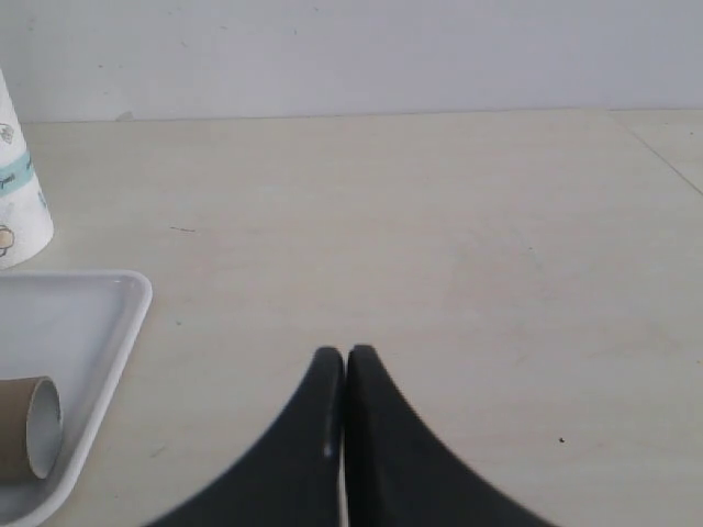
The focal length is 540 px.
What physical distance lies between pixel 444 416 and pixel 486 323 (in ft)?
0.265

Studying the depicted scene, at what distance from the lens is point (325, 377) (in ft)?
0.327

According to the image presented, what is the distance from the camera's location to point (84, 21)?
0.572 m

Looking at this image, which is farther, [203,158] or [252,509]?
[203,158]

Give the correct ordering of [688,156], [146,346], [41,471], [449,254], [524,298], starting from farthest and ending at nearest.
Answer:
1. [688,156]
2. [449,254]
3. [524,298]
4. [146,346]
5. [41,471]

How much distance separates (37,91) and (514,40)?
1.747ft

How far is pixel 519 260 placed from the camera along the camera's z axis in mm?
409

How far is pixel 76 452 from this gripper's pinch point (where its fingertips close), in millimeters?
220

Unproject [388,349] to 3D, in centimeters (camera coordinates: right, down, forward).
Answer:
(2.4, 6.8, 33.9)

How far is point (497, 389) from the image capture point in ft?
1.026

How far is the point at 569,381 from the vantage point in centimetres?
31.7

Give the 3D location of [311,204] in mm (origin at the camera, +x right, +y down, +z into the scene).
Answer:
(-34, -32, 479)

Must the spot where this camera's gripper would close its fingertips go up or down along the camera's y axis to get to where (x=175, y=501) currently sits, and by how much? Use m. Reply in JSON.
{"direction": "down", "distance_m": 0.093}

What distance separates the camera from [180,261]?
41.6 centimetres

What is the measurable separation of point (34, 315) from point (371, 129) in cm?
38.1

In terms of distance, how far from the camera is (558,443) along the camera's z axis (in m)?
0.284

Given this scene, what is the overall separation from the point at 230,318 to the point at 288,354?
0.173 feet

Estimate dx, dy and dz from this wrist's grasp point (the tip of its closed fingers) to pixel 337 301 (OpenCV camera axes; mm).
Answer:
(-8, 10, 256)

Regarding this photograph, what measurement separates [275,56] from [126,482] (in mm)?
458

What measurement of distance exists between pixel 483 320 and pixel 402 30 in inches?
14.02

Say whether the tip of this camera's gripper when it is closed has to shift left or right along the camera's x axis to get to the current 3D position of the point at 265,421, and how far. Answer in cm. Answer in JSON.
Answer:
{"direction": "left", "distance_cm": 4.6}

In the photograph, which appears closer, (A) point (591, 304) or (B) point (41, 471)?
(B) point (41, 471)

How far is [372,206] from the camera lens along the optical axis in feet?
1.562

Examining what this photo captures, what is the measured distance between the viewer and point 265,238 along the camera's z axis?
439mm

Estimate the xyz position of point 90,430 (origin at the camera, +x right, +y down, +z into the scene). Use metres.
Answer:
(-0.136, 0.100, 0.287)

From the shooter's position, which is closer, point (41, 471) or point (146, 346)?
point (41, 471)

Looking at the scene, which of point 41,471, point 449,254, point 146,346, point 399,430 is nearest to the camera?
point 399,430
